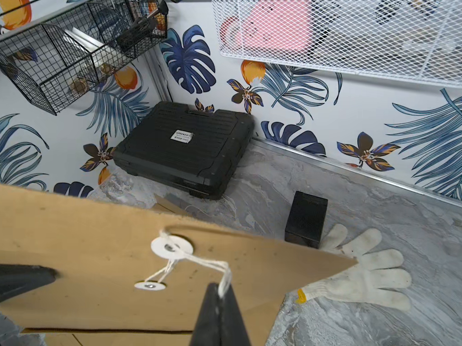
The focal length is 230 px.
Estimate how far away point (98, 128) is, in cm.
72.1
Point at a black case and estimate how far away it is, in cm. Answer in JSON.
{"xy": [195, 165], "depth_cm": 59.4}
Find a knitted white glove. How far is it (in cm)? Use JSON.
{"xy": [357, 284], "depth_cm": 42.7}
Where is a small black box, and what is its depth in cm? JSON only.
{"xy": [304, 225], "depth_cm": 47.5}
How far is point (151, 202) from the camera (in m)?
0.639
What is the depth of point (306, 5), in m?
0.335
